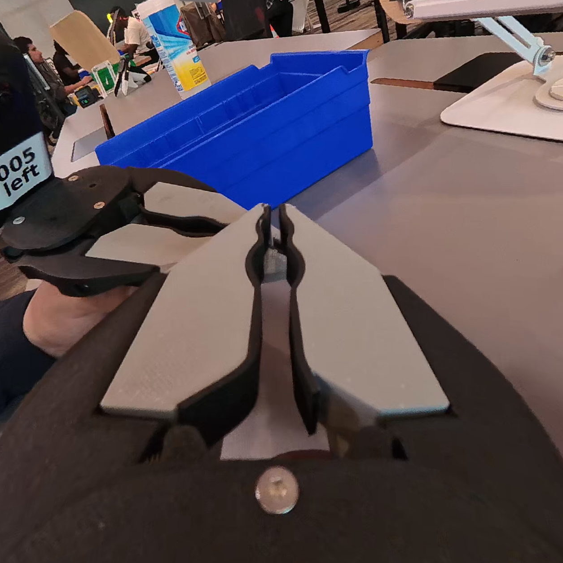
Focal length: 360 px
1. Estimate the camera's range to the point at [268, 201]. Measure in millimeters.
The camera is 370 millimeters from the point at [268, 201].
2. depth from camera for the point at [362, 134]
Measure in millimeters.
Its depth is about 383 millimeters.
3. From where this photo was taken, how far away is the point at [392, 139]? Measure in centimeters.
I'd say 40.2 centimeters.
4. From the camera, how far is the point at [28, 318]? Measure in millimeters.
About 247 millimeters.
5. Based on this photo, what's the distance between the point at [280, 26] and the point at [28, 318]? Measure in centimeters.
Around 485.6 centimeters, point to point.
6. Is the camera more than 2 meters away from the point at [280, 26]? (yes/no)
Yes
